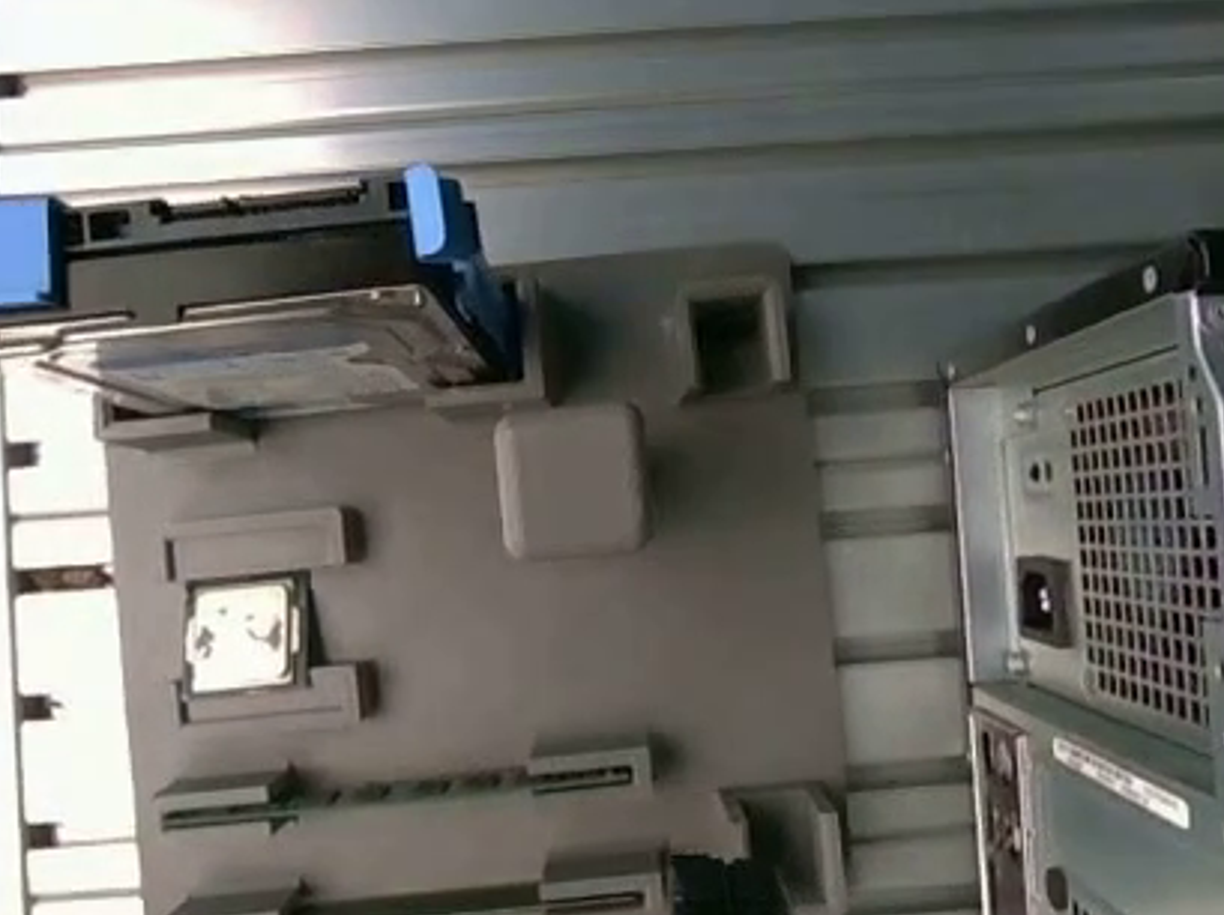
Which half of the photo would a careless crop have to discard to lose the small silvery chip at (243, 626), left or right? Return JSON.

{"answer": "left"}

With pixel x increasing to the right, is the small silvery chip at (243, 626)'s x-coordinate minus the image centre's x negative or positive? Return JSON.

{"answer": "negative"}

